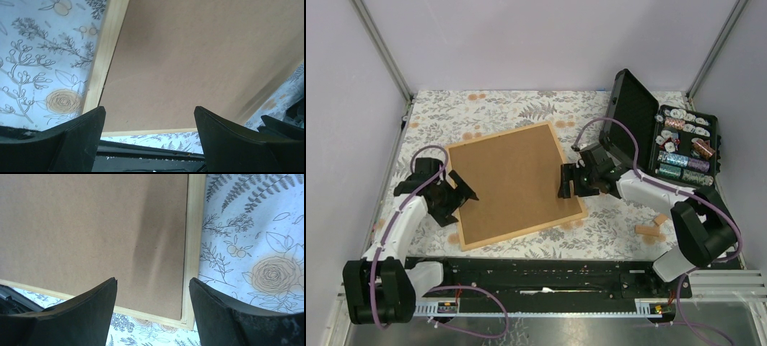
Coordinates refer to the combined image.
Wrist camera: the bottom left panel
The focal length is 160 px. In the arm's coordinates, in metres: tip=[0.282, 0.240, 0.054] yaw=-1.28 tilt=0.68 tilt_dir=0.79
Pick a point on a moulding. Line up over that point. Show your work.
Moulding: at (195, 228)
Going straight down, the gripper lands at: (164, 269)
Offset right in the image: about 0.032 m
Offset up in the image: about 0.048 m
Image right, in the arm's axes = (cos(yaw), sin(yaw)) = (cos(-1.28), sin(-1.28)) = (0.287, -0.958)
Image up, in the arm's axes = (-sin(yaw), cos(yaw)) = (0.958, 0.287)
Move = offset right * image right + offset up * image up = 0.032 * (0.287, -0.958) + 0.048 * (0.958, 0.287) = (0.055, -0.017) m
Target = tip + move = (0.282, 0.240) + (0.055, -0.017) = (0.337, 0.223) m
Distance to move = sqrt(0.055^2 + (-0.017)^2) = 0.058 m
Lined up before moving (within 0.02 m)? 0.058 >= 0.02, so no
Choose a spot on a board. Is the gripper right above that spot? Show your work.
Board: at (89, 220)
Going straight down, the gripper lands at: (164, 269)
Offset right in the image: about -0.100 m
Offset up in the image: about 0.055 m
Image right, in the arm's axes = (cos(yaw), sin(yaw)) = (cos(-1.28), sin(-1.28)) = (0.287, -0.958)
Image up, in the arm's axes = (-sin(yaw), cos(yaw)) = (0.958, 0.287)
Move = offset right * image right + offset up * image up = -0.100 * (0.287, -0.958) + 0.055 * (0.958, 0.287) = (0.024, 0.112) m
Target = tip + move = (0.282, 0.240) + (0.024, 0.112) = (0.306, 0.352) m
Distance to move = sqrt(0.024^2 + 0.112^2) = 0.115 m
Lined up (within 0.02 m)? 0.115 >= 0.02, so no
